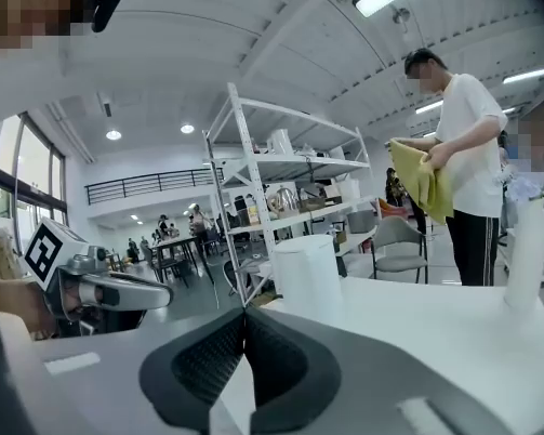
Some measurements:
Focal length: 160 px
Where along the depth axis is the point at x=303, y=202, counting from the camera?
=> 1.23 m
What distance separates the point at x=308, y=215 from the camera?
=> 1.16 m
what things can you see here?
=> a white table, metal shelves, chairs, some people, a cloth, windows, a railing and gripper jaws.
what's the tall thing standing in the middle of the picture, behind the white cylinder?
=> a white metal shelving unit
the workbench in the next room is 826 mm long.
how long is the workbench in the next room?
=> 826 mm
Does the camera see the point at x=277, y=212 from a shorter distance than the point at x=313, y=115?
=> yes
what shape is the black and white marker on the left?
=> a square, tilted like a diamond
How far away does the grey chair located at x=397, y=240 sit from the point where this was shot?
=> 1.44 m
